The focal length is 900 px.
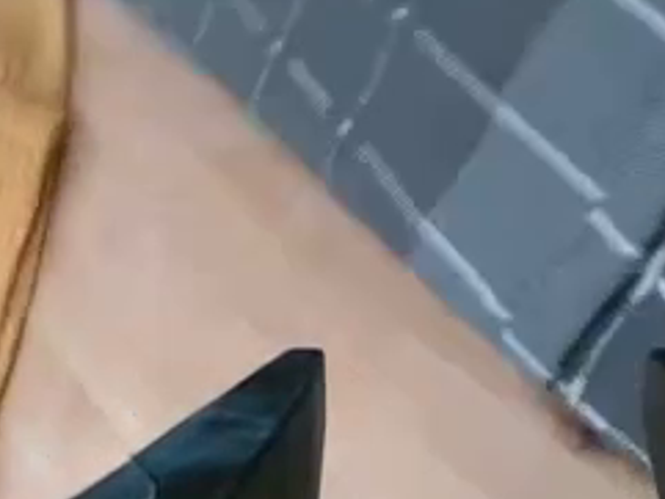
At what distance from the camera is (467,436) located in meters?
0.201

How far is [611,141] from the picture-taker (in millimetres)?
155

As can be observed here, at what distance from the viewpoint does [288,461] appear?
8.0cm

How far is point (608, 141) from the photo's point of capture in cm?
15.6

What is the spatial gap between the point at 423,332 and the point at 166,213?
0.362 feet

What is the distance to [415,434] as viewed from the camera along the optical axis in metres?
0.211

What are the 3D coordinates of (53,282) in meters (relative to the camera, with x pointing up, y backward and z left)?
(-0.012, -0.329, 0.098)

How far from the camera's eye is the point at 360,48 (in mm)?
204

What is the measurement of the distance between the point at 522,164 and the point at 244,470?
0.113 meters

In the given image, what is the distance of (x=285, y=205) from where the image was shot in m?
0.249

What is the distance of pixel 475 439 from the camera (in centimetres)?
19.9

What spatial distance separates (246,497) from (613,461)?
0.127m

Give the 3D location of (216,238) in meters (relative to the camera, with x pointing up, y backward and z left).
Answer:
(0.003, -0.269, 0.033)

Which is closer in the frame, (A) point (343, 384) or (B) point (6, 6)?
(A) point (343, 384)

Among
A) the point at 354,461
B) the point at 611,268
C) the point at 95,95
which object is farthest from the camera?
the point at 95,95

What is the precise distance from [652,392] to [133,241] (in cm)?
22.0

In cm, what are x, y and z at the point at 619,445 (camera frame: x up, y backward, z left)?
(-3.6, -16.1, -5.3)

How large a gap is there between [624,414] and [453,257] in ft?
0.157

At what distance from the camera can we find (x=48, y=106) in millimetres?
335

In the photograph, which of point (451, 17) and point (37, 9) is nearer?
point (451, 17)

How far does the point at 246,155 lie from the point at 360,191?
67 mm

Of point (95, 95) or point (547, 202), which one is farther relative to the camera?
point (95, 95)

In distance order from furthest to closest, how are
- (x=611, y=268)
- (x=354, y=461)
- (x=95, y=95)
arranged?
(x=95, y=95) > (x=354, y=461) > (x=611, y=268)
